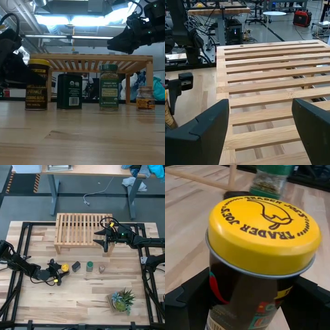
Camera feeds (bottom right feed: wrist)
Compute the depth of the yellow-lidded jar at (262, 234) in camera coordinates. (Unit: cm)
Approximately 5.6 cm.
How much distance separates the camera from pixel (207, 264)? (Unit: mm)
Approximately 181 mm.
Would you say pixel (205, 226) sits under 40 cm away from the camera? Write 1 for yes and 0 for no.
1
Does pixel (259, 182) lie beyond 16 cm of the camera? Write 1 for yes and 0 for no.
1
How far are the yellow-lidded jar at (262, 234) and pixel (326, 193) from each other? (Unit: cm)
Approximately 53.3 cm.
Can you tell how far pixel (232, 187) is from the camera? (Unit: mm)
Approximately 395 mm.
